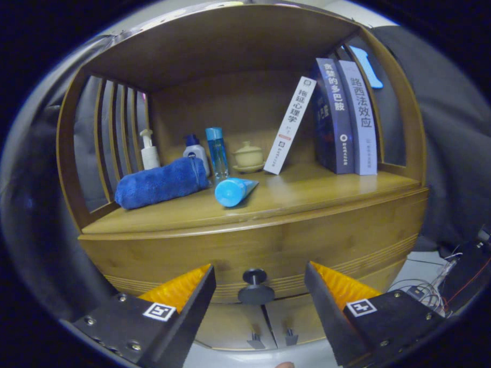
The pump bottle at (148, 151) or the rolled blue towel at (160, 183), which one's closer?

rolled blue towel

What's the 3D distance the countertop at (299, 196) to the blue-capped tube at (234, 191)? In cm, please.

7.8

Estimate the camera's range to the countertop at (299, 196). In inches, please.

8.1

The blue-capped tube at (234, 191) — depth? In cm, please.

18.3

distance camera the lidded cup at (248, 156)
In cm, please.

39.0

